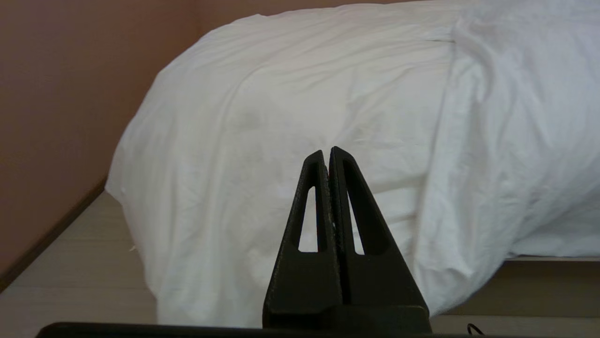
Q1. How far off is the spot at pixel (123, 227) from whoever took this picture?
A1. 116.3 centimetres

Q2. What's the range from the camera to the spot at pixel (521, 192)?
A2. 38.7 centimetres

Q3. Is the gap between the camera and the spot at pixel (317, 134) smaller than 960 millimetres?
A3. yes

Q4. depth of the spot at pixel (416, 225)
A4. 41.4 centimetres

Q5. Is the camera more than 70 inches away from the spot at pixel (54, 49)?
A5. no

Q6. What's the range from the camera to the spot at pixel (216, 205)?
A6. 46.7 centimetres

